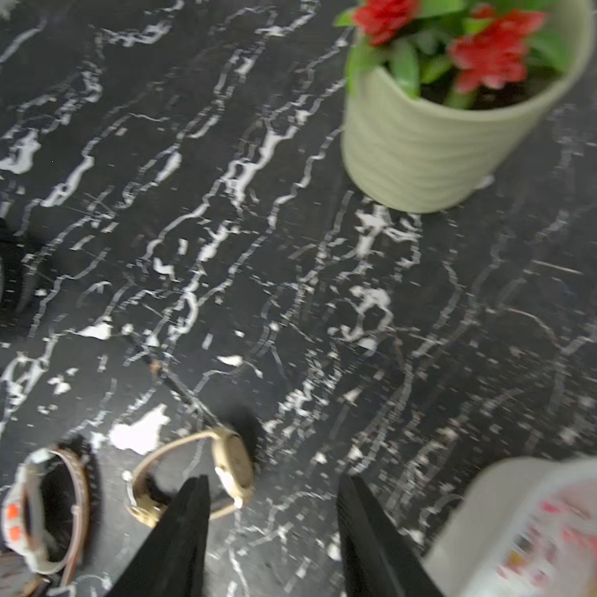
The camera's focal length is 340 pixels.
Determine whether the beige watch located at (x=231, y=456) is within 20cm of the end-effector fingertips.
Yes

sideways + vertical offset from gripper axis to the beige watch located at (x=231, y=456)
3.2cm left, then 7.3cm down

